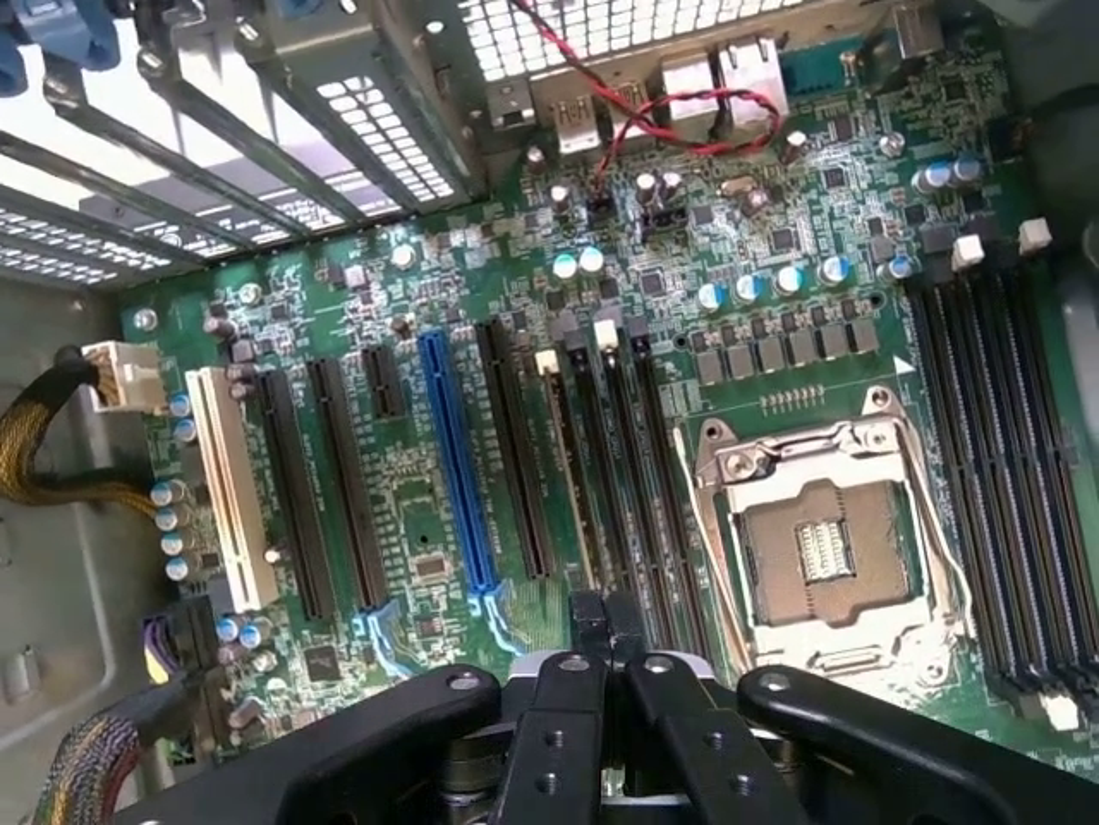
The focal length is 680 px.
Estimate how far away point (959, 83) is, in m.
0.221
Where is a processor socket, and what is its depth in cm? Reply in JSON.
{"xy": [842, 554], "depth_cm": 22.6}
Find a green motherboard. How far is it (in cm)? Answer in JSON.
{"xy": [768, 361], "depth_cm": 22.2}
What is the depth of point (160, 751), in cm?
23.5
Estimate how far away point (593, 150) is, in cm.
21.8
